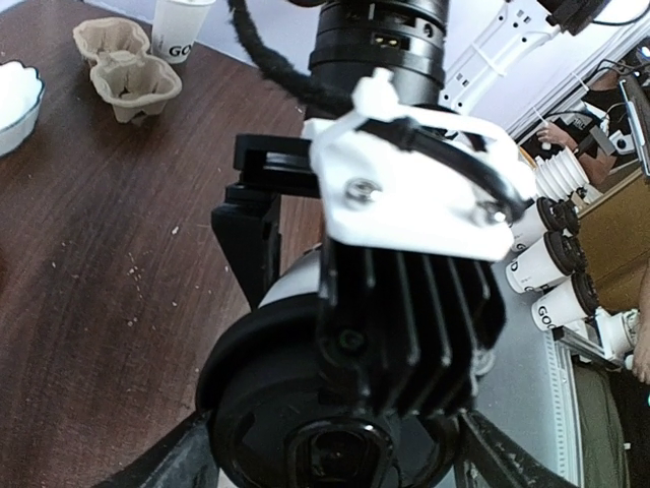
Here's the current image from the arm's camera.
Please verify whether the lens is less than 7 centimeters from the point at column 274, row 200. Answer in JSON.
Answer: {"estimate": false}
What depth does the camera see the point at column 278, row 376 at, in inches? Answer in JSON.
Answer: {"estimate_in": 2.9}
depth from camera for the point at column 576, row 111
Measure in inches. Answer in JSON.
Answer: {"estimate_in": 21.5}
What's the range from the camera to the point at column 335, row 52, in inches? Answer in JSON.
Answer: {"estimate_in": 4.3}
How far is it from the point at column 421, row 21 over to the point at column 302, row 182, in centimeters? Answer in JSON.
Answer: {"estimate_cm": 7.7}
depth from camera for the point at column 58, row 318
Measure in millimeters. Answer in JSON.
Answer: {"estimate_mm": 214}
